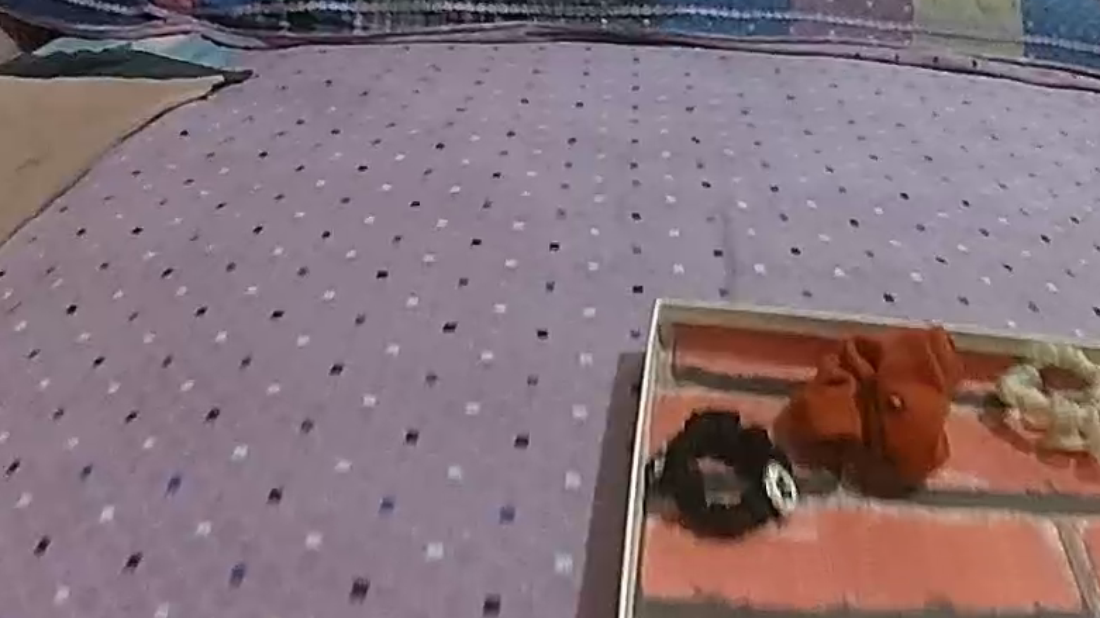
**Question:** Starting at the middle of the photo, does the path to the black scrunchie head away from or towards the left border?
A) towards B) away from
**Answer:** B

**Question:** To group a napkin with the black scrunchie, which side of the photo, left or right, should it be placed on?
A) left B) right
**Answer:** B

